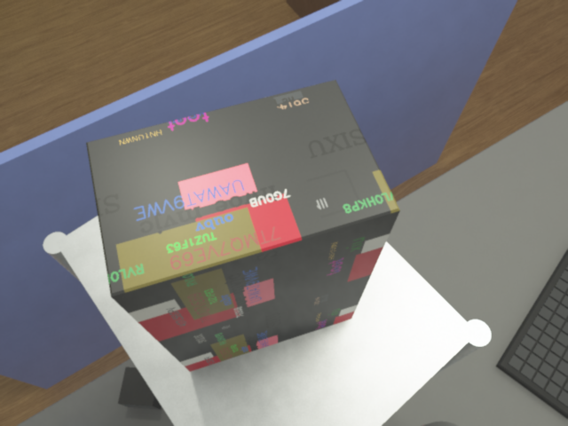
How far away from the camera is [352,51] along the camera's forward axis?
3.096ft

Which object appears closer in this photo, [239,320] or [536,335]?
[239,320]

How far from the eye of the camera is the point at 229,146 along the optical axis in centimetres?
18.8

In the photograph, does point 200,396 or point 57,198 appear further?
point 57,198

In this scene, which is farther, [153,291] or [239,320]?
[239,320]

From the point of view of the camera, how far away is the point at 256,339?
275 mm

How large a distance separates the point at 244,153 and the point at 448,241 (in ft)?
2.253

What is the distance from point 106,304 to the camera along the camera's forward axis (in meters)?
0.312

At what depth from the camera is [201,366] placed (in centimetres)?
28.8

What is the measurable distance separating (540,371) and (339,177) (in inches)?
26.10

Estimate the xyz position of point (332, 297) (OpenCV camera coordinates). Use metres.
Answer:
(0.025, 0.044, 0.249)

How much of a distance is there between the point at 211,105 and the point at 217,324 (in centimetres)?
66.4

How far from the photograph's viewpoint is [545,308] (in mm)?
734

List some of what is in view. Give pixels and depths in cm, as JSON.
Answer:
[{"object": "block", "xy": [137, 391], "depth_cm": 65.3}]

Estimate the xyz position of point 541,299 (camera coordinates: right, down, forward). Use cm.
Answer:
(39.8, 13.4, 74.4)

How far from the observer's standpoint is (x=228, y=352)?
0.281m

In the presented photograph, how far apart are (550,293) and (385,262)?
1.808 ft

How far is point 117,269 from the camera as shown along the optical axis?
165 millimetres
